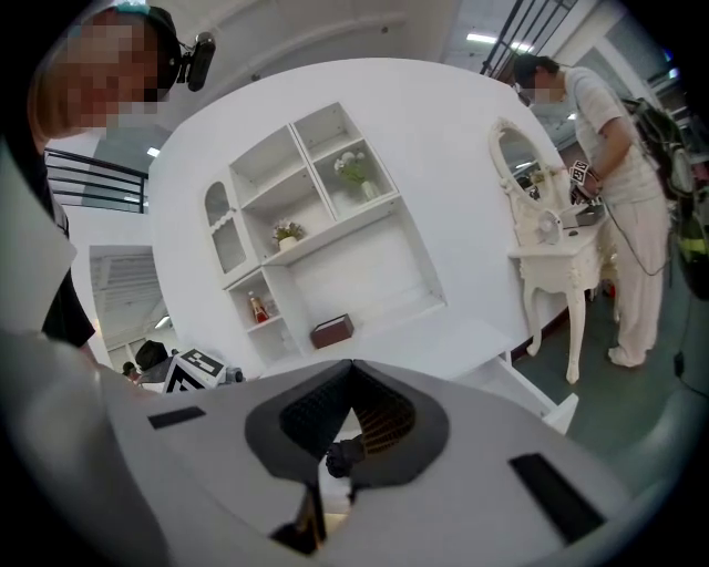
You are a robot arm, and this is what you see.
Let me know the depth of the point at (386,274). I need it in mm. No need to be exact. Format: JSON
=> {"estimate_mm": 911}
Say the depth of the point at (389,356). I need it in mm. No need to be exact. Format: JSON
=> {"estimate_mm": 524}
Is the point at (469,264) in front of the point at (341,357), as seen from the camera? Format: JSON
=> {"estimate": false}
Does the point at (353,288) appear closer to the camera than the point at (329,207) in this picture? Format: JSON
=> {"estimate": false}
